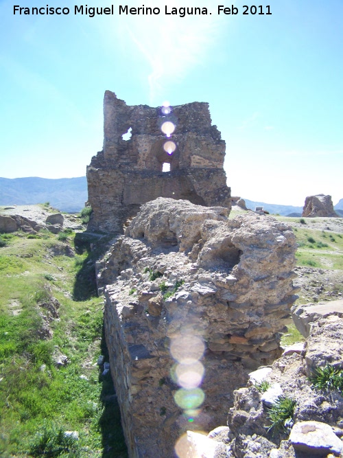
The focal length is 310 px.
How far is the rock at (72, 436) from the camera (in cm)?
437.9
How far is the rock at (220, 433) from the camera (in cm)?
243.6
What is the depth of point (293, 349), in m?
2.617
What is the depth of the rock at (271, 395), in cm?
209.0
